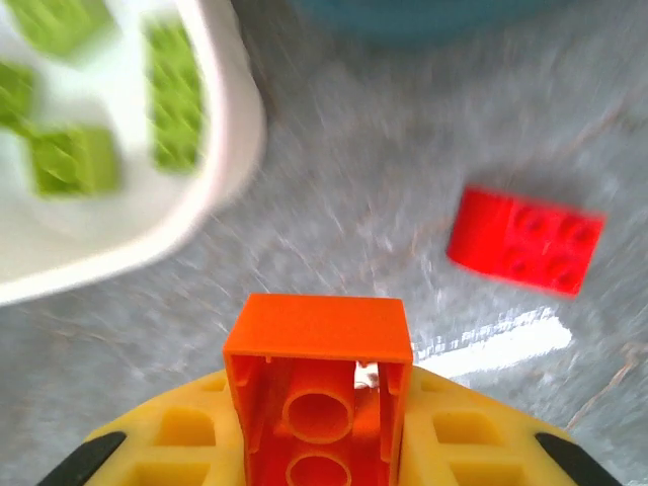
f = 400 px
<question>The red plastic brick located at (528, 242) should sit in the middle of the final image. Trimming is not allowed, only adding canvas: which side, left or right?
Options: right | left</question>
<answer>right</answer>
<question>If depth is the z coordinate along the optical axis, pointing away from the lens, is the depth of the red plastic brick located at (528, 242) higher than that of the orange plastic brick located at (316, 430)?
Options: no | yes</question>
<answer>yes</answer>
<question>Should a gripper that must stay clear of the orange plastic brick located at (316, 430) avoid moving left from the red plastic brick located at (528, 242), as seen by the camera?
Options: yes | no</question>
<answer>yes</answer>
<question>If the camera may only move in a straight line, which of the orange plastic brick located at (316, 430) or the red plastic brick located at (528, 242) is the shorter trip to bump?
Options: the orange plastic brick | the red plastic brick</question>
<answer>the orange plastic brick</answer>
